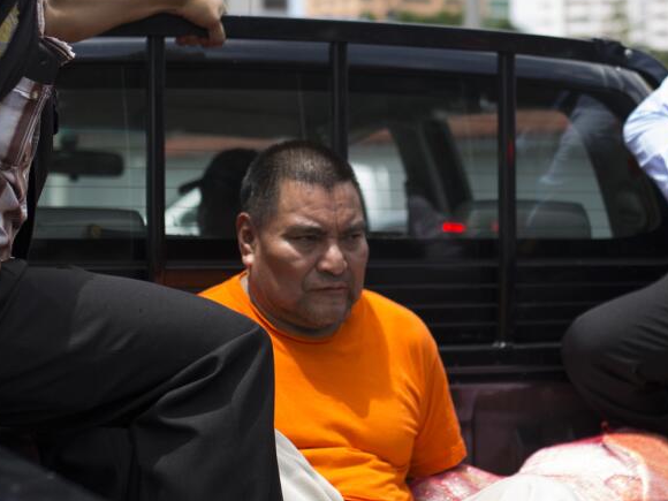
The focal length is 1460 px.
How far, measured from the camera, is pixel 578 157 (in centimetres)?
354

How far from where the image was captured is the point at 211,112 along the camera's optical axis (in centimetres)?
331

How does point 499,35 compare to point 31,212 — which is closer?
point 31,212

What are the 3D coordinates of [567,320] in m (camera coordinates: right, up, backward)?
(0.54, -0.16, -3.35)

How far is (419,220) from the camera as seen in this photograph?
345cm

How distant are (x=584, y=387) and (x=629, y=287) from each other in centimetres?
40

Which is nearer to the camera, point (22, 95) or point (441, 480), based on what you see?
point (22, 95)

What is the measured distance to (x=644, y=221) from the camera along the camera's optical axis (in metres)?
3.58

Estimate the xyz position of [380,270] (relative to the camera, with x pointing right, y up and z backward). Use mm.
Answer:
(105, -44, -3282)

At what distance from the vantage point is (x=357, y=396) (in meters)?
2.89

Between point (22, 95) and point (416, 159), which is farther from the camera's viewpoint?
point (416, 159)

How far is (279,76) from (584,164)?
0.81 metres

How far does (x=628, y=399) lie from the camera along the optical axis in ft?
10.3

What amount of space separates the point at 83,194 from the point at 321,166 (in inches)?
23.2

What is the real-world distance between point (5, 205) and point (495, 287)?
146 cm

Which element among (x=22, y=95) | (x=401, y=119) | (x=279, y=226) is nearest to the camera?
(x=22, y=95)

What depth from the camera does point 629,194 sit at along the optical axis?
11.7ft

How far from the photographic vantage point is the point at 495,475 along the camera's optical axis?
321 centimetres

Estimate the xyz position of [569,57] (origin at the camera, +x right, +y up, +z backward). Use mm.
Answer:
(563, 462, -3450)

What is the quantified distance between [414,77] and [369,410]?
35.6 inches

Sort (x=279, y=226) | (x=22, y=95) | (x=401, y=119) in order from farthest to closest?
(x=401, y=119)
(x=279, y=226)
(x=22, y=95)

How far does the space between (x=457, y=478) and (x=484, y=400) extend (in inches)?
10.4

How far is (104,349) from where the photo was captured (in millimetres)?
1990
